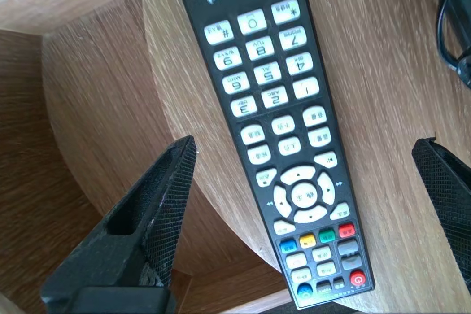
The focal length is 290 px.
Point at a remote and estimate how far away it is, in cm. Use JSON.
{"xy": [252, 25], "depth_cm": 13.0}
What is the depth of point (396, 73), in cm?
14.9
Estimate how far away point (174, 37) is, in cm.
14.4
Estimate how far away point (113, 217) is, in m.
0.079
